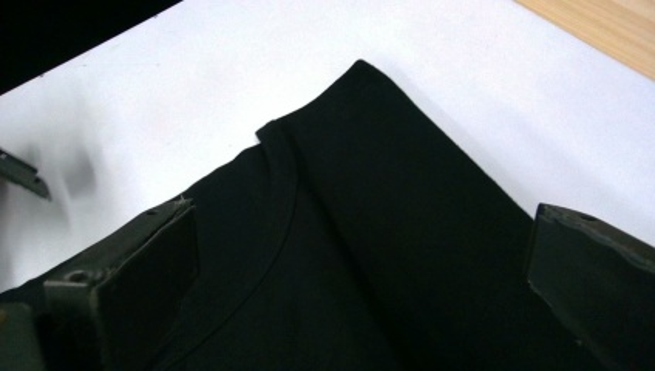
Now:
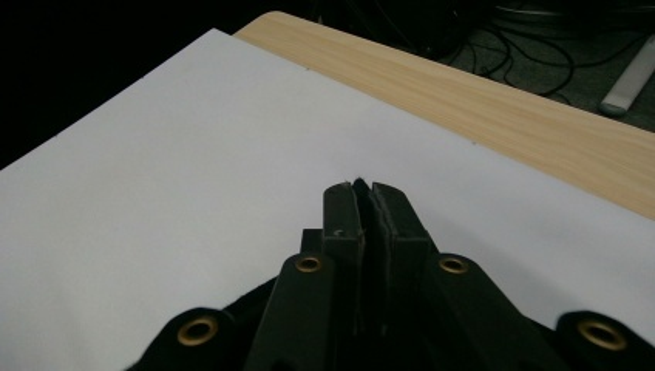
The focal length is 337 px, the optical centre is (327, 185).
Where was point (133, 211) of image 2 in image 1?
[250, 128]
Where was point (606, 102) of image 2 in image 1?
out of view
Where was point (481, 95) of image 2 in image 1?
out of view
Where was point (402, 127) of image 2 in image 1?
[630, 95]
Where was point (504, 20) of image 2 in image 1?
out of view
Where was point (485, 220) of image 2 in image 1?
out of view
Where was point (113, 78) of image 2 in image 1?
out of view
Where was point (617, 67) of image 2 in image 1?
out of view
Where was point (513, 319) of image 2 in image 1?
on the gripper
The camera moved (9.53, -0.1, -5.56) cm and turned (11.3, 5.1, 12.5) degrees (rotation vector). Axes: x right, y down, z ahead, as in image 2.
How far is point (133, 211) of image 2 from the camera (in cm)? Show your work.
Match in image 1: (250, 128)
Lens distortion: small
Without the rotation = (250, 128) rotated by (-11.3, -5.1, -12.5) degrees = (215, 215)
Disparity in x = 215 - 133 = 82 px
Pixels from centre = 215 - 327 = -112 px
Depth = (focal length × move right - pixels from centre × move ahead) / disparity = (337 × 9.53 - (-112) × (-5.56)) / 82 = (3211.61 - 622.72) / 82 = 2588.89 / 82 = 31.6 cm
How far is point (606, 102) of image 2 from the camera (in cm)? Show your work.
Match in image 1: out of view, so can't triangulate
Depth ≈ 107.6 cm
